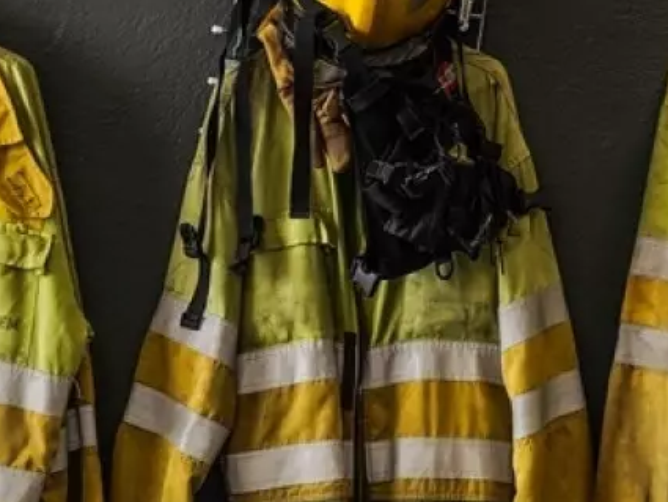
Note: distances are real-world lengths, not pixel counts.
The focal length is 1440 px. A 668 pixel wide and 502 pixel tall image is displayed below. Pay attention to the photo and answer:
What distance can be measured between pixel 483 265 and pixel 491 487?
1.17 feet

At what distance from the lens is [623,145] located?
246 centimetres

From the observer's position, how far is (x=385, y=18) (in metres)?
2.19

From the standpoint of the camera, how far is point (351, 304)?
2311mm

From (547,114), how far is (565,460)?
59cm

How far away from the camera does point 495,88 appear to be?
7.74 ft

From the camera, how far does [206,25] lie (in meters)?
2.41

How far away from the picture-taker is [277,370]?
2.28 meters

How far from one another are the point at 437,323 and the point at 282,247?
276mm

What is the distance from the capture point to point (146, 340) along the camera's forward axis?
2315mm

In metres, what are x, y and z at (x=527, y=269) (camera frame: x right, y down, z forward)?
(0.31, 0.03, 2.29)

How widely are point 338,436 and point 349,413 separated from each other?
0.19 feet

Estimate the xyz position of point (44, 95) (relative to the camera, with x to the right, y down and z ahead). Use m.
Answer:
(-0.48, -0.26, 2.41)

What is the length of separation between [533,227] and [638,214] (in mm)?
243

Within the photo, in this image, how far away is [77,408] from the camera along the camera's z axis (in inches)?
90.1

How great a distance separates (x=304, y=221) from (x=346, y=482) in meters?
0.42

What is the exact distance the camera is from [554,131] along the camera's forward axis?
246cm

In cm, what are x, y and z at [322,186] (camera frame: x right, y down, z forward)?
(-2, -10, 230)
